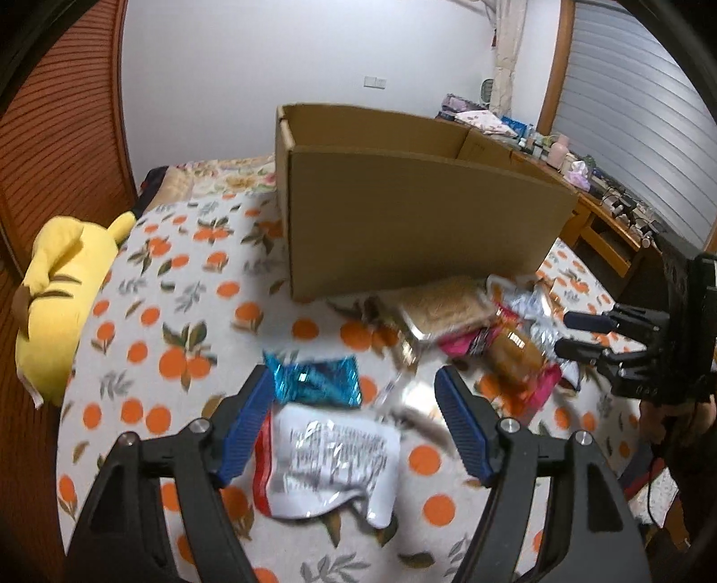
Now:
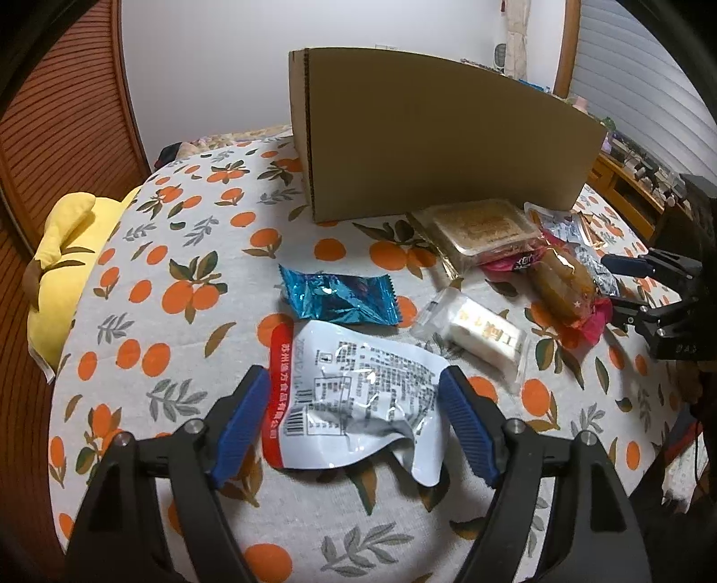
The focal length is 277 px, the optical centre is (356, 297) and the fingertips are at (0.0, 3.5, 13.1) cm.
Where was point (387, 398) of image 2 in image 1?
[346, 466]
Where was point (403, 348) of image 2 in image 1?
[362, 423]
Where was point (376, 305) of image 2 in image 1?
[342, 386]
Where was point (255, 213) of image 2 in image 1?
[239, 284]
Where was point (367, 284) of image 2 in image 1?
[336, 367]
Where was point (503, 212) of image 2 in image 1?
[463, 292]
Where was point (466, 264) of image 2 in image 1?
[424, 346]
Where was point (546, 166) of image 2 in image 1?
[513, 238]
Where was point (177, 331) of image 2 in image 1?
[175, 397]
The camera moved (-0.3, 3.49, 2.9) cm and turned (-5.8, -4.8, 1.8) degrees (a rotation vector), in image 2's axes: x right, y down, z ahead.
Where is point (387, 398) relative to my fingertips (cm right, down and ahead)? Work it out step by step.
Match in image 1: (346, 466)
Lens distortion: too large to triangulate
Depth by eye ≈ 10.3 cm
Right of the camera ≈ 1.2 cm
Down from the camera ≈ 3.9 cm
From the fingertips = (right, down, depth) - fingertips = (1.2, 3.9, 10.3) - (0.0, 3.5, 13.1) = (1.2, 0.4, -2.8) cm
Between the fingers? maybe
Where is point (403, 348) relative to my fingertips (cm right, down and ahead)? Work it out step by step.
Match in image 1: (362, 423)
Lens distortion: too large to triangulate
Depth by eye ≈ 12.4 cm
Right of the camera = (x - centre x) × depth / focal length = (403 - 356) × 12.4 / 277 = 2.1 cm
Down from the camera = (y - centre y) × depth / focal length = (348 - 297) × 12.4 / 277 = 2.3 cm
From the fingertips = (right, down, depth) - fingertips = (2.1, 2.3, 12.4) - (0.0, 3.5, 13.1) = (2.1, -1.2, -0.7) cm
Between the fingers? maybe
